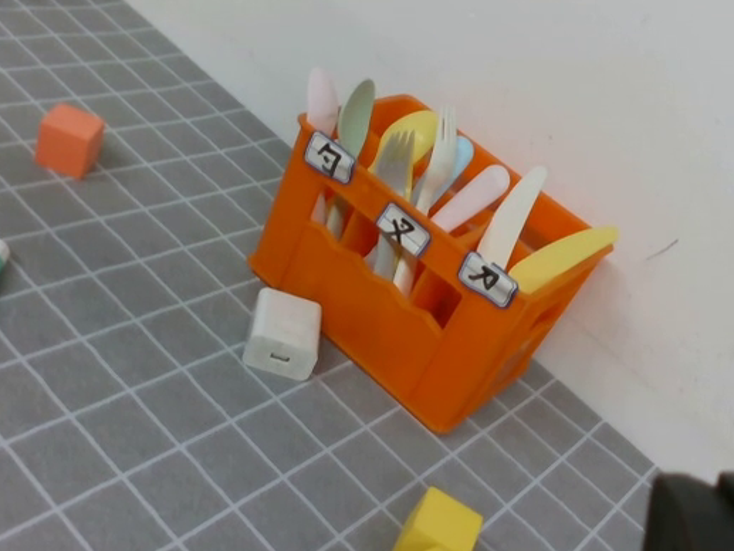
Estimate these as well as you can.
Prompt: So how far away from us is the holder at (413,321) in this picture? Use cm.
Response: 56.4

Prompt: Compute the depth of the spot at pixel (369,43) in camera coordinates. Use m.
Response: 0.724

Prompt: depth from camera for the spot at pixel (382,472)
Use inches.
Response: 21.1

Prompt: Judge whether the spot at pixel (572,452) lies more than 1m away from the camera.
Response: No

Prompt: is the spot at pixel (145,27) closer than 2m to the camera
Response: Yes

